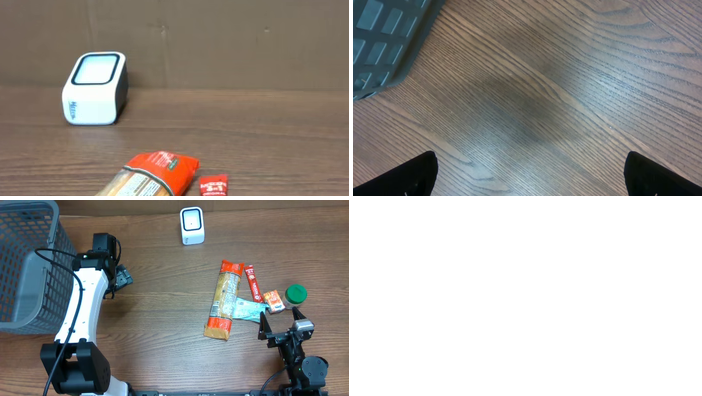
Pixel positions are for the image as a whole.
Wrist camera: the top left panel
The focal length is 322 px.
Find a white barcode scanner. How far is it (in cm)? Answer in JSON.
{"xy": [95, 87], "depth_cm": 51.6}
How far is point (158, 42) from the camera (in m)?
0.622
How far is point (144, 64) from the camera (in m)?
0.646
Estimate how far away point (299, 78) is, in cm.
59.7
